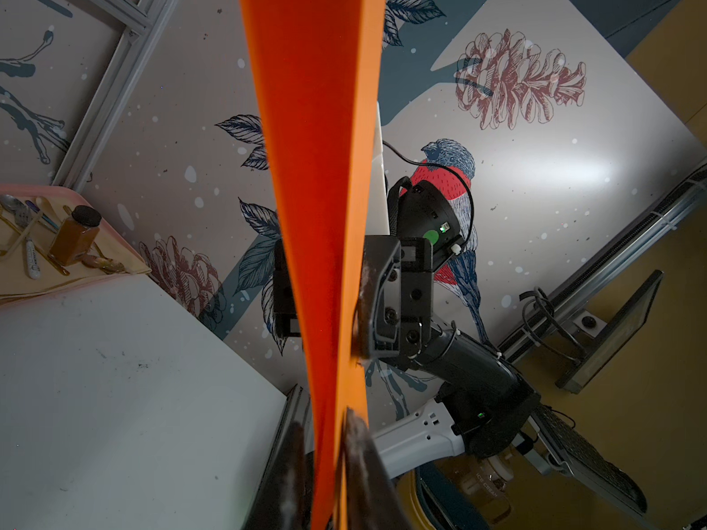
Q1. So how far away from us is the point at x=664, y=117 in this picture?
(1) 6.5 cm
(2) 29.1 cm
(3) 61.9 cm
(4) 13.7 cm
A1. (3)

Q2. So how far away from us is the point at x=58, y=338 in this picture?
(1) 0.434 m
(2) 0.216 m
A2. (1)

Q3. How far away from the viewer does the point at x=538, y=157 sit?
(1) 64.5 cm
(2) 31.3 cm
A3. (1)

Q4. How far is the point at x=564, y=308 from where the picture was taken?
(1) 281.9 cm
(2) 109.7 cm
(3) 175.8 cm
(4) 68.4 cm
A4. (4)

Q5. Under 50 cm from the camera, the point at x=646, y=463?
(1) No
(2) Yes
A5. (1)

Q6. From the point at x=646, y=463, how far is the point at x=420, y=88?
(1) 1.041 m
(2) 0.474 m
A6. (1)

